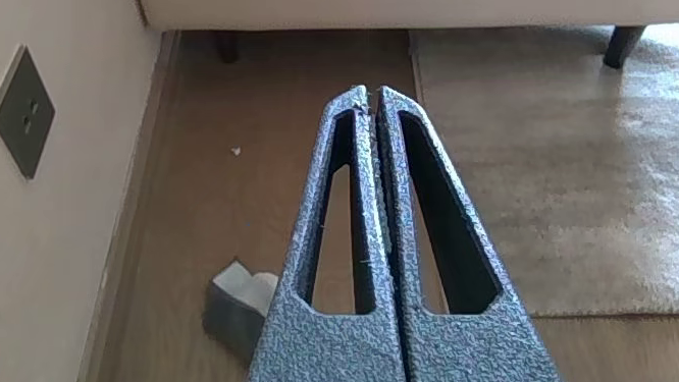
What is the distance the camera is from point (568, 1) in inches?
36.56

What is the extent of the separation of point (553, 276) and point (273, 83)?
52.5 centimetres

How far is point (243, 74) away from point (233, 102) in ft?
0.215

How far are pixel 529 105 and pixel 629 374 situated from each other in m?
0.430

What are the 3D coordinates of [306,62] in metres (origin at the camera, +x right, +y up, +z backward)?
(-0.058, 0.218, -1.120)

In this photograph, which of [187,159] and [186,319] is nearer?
[186,319]

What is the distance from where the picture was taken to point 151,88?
0.987 metres

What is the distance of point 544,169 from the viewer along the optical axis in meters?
0.980

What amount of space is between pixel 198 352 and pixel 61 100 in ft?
1.137

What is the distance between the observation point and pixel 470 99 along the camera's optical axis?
106.0 cm

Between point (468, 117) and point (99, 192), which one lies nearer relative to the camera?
point (99, 192)

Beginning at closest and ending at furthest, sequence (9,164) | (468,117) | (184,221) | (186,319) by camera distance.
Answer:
1. (9,164)
2. (186,319)
3. (184,221)
4. (468,117)

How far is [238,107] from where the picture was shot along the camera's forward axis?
1.057 m

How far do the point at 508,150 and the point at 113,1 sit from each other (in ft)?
1.946

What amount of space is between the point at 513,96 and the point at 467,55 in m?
0.113

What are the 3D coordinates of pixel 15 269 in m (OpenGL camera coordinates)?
(-0.274, -0.066, -0.556)

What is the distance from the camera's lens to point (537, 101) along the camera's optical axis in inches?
41.82

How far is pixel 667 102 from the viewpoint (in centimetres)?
106.3

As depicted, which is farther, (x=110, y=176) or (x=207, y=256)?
(x=207, y=256)

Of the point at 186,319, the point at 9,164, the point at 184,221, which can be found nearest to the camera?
the point at 9,164

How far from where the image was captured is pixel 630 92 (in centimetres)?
107.8

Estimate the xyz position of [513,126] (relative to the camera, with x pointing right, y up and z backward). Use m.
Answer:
(0.265, 0.099, -1.029)

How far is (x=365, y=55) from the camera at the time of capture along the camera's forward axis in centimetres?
113.0
